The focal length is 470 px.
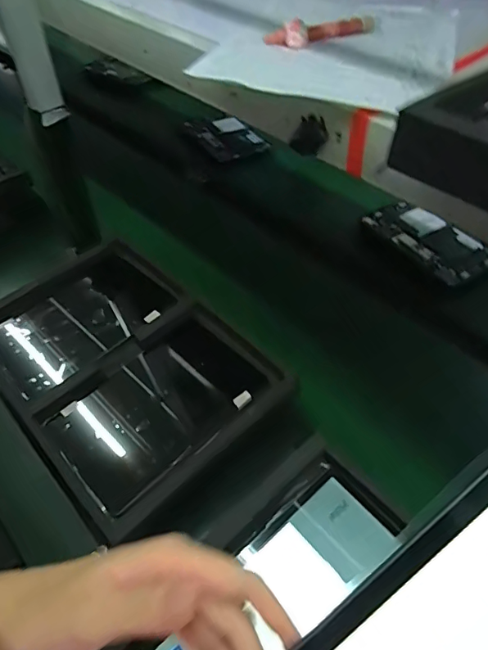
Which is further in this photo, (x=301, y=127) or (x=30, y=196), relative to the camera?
(x=30, y=196)

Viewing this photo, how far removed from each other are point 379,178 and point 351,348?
0.43 metres

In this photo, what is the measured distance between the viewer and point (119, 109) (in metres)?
1.54

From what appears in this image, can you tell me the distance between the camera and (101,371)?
2.153 ft

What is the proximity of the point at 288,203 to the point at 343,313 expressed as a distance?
1.324 feet

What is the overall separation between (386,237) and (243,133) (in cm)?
58.8

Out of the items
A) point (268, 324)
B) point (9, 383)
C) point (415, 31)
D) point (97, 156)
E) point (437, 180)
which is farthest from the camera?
point (97, 156)

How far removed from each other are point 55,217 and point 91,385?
1.421ft

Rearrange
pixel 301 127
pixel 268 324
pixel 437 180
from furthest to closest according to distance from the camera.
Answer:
pixel 268 324, pixel 301 127, pixel 437 180

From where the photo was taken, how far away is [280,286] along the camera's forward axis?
753 millimetres

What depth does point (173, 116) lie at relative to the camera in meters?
1.53

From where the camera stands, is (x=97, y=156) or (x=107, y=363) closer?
(x=107, y=363)

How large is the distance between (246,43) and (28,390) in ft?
1.68

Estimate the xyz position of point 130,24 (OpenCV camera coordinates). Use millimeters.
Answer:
(-122, -322, 508)

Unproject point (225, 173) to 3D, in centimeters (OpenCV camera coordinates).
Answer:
(-4.5, -37.2, 116.4)

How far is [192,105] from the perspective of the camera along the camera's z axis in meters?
1.50

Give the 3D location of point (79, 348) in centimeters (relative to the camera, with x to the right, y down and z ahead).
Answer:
(-24.2, 3.4, 69.3)

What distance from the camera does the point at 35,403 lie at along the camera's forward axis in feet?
2.06

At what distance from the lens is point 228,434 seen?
57.9cm

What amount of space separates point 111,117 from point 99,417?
1.00m

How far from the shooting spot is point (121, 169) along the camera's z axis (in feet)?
5.24

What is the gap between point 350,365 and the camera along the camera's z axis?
2.528 ft

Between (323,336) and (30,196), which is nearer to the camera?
(323,336)
